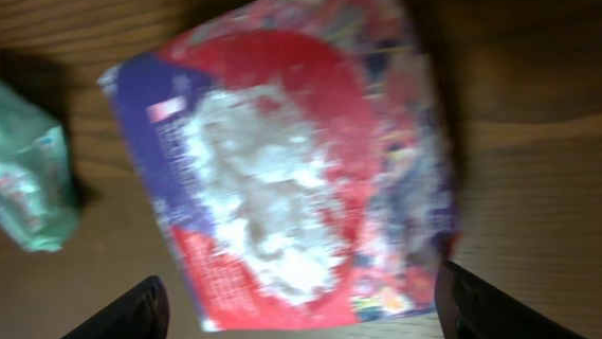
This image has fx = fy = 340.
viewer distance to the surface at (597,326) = 0.16 m
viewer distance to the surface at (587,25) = 0.13 m
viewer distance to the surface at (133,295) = 0.08 m
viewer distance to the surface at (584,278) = 0.16 m
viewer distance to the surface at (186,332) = 0.25 m
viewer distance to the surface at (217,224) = 0.14 m
